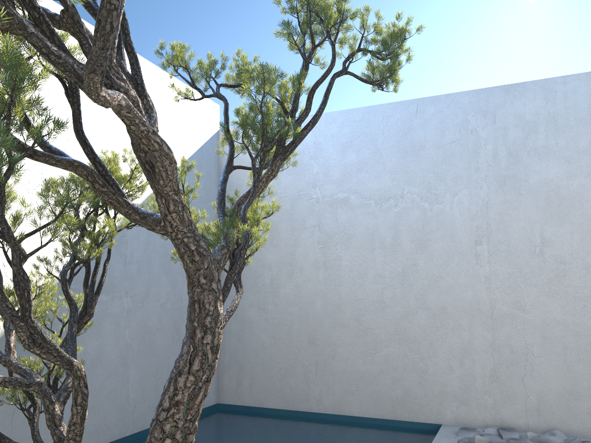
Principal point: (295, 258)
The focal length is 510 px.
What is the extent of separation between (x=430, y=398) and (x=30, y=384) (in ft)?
10.5

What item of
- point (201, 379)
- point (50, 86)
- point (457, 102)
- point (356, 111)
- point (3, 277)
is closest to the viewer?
point (201, 379)

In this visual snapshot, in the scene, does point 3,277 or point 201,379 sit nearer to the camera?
point 201,379

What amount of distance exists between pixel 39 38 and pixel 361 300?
3.68m

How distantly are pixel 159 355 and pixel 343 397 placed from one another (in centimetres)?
163

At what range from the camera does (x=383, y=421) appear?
436 cm

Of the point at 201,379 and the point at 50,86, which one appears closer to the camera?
the point at 201,379

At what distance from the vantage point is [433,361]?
4.23 metres

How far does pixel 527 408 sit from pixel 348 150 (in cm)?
261

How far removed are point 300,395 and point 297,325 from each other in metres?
0.64

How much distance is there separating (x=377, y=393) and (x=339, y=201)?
68.1 inches

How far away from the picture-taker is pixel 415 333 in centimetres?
430

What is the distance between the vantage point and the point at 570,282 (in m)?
3.86

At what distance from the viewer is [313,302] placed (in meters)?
4.68

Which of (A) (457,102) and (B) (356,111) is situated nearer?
(A) (457,102)

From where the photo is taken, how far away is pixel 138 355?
4.00m

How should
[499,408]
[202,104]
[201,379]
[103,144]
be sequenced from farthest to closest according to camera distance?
[202,104], [499,408], [103,144], [201,379]

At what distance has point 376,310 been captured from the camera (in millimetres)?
4444

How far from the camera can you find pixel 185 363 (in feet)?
5.53

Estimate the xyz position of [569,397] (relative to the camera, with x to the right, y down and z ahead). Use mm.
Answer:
(2047, 1041, 3815)

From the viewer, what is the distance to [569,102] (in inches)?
155

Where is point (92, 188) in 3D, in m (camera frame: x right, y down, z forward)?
(-0.73, -0.25, 1.82)

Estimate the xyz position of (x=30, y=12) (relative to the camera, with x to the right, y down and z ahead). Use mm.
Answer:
(-737, -683, 1418)
